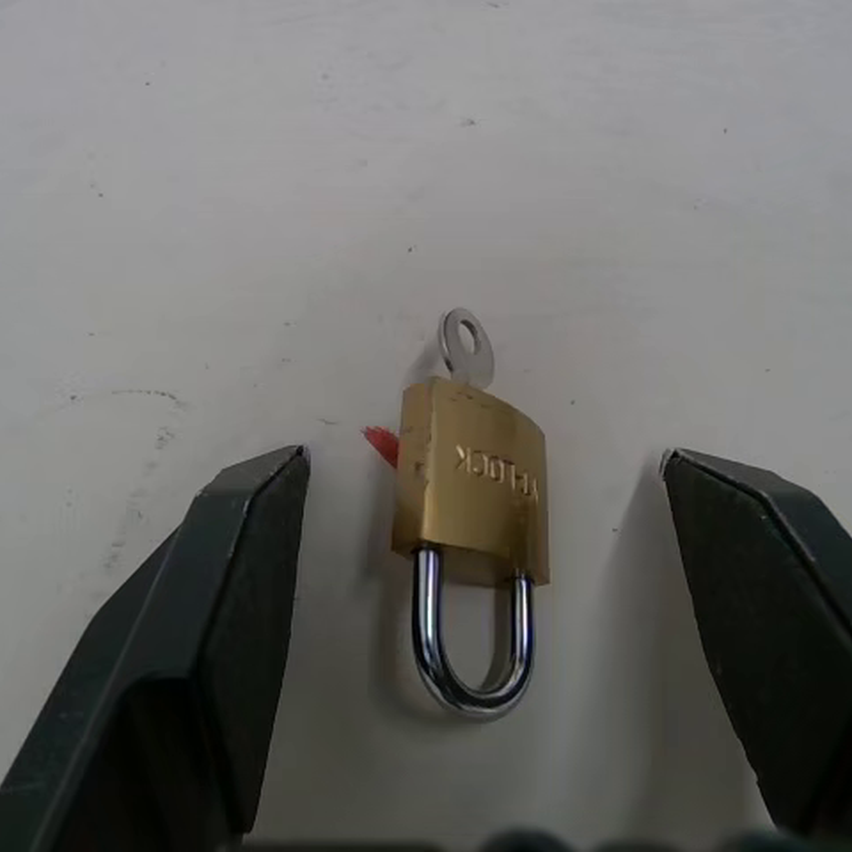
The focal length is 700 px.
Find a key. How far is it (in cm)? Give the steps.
Position in the image: (467, 343)
Edges: (451, 311), (480, 388)
Size in pixels = √((480 - 451)² + (388 - 311)²) = 82 px
True size ≈ 1.4 cm
Depth = focal length · true size / size in pixels = 700 · 1.4 / 82 = 12.0 cm
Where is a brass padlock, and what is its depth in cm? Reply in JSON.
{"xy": [471, 483], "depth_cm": 9.5}
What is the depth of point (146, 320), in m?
0.109
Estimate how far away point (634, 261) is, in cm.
12.4
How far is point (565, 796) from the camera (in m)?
0.083
